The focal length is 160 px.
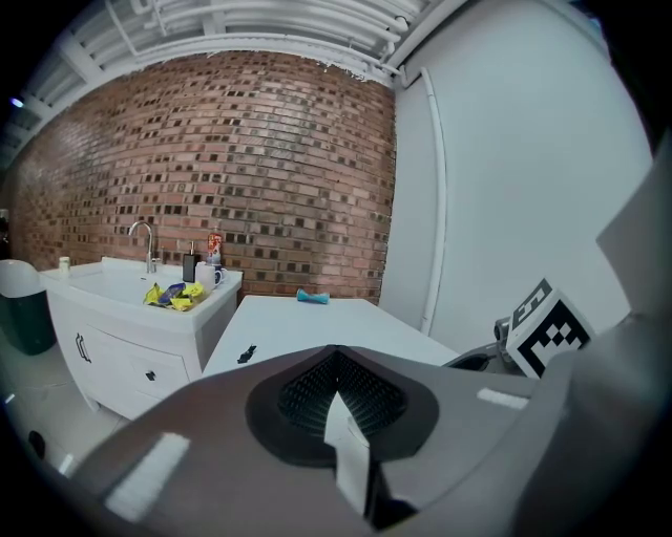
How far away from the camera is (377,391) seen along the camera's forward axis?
0.068 metres

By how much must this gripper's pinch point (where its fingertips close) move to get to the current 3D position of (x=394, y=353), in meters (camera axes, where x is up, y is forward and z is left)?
(-0.162, 0.242, -0.136)

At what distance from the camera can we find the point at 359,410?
78mm

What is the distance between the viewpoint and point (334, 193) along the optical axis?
2.734ft

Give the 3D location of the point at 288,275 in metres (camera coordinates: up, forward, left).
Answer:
(-0.041, 0.812, 0.253)

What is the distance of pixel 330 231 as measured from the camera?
0.854m

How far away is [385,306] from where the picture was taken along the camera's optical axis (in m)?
0.950

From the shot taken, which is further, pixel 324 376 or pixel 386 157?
pixel 386 157

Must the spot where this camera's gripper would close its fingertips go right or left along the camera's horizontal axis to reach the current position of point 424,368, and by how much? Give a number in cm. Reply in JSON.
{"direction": "right", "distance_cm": 4.0}

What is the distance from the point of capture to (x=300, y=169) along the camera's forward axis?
758 millimetres

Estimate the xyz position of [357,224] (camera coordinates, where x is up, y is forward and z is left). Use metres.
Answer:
(0.249, 0.900, -0.124)

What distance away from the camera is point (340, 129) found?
78.8cm

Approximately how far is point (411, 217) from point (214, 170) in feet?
3.511

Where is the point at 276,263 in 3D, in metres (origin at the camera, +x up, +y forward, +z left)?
(0.020, 0.787, 0.307)

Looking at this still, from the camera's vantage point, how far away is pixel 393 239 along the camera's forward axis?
941 mm

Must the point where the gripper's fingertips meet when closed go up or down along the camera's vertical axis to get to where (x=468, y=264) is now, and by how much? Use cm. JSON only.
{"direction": "up", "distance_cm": 6.4}

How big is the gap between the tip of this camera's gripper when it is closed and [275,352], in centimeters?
27.2

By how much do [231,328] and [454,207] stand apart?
2.970 ft

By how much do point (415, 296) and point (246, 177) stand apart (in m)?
1.042

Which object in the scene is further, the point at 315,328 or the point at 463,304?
the point at 463,304

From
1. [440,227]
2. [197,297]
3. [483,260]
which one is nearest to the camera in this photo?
[197,297]

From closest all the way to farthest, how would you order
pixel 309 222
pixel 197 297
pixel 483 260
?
1. pixel 197 297
2. pixel 483 260
3. pixel 309 222

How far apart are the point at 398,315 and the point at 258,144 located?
120.7cm

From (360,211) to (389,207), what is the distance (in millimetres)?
211

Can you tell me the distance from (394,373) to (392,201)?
106.3 centimetres

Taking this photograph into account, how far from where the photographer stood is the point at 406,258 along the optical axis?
816 mm

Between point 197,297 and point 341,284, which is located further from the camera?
point 341,284
